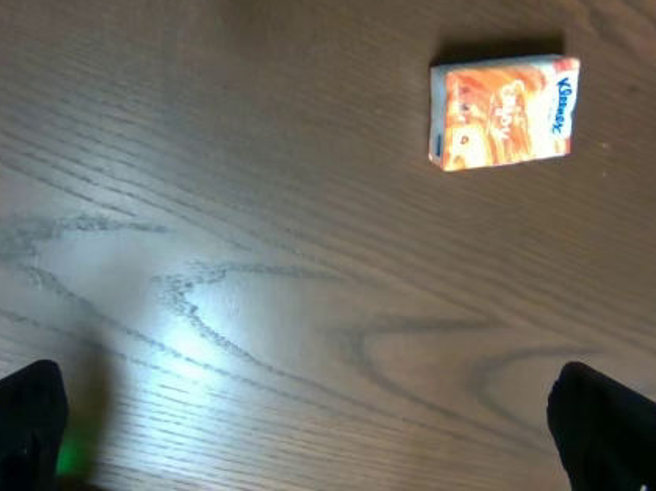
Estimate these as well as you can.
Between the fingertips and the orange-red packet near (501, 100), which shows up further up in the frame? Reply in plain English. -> In the frame, the orange-red packet near (501, 100) appears further up.
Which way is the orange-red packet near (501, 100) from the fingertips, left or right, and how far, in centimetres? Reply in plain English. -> Lining my fingers up with the orange-red packet near (501, 100) takes a sideways move of 10.0 centimetres to the right.
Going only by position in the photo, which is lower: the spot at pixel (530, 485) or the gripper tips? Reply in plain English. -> In the photo, the spot at pixel (530, 485) appears lower than the gripper tips.
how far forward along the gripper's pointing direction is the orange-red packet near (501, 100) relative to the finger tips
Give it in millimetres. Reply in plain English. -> The forward offset of the orange-red packet near (501, 100) from the gripper's fingertips along the approach axis is 185 millimetres.
